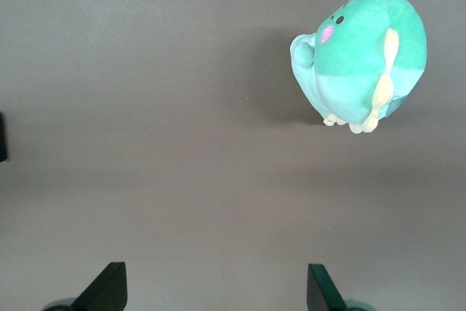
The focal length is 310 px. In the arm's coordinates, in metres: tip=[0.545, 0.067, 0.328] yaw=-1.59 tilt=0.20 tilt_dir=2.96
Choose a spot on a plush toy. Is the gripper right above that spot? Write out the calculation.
Plush toy: at (359, 66)
Spot straight below the gripper: (237, 132)
Gap right in the picture ≈ 0.117 m
Gap up in the picture ≈ 0.100 m
Picture right, in the arm's axes = (cos(yaw), sin(yaw)) = (cos(-1.59), sin(-1.59)) = (-0.019, -1.000)
Picture up, in the arm's axes = (-sin(yaw), cos(yaw)) = (1.000, -0.019)
Move = gap right · picture right + gap up · picture up = 0.117 · (-0.019, -1.000) + 0.100 · (1.000, -0.019) = (0.098, -0.119) m
New position = tip + move = (0.545, 0.067) + (0.098, -0.119) = (0.643, -0.052) m
Distance to move = √(0.098² + (-0.119)²) = 0.154 m
Lined up (within 0.02 m)? 0.154 ≥ 0.02, so no
